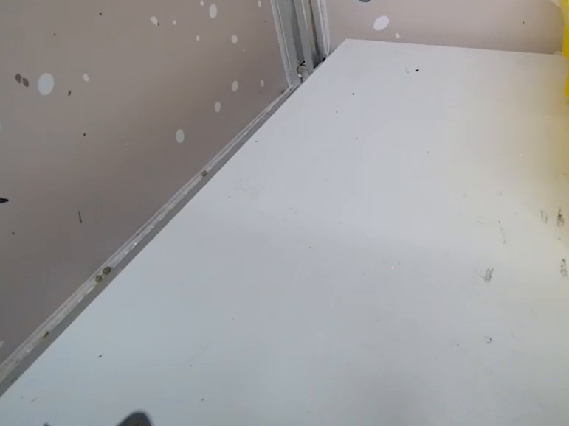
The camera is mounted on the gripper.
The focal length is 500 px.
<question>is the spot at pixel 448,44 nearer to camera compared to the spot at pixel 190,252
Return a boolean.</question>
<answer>false</answer>
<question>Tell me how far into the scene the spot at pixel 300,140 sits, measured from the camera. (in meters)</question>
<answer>approx. 0.384 metres</answer>
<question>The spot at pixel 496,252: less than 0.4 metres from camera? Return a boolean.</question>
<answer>true</answer>
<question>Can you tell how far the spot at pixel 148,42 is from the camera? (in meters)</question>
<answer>approx. 0.393 metres</answer>
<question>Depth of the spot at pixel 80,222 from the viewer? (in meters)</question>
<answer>approx. 0.379 metres</answer>
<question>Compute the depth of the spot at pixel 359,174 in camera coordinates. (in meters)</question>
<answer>approx. 0.337 metres</answer>
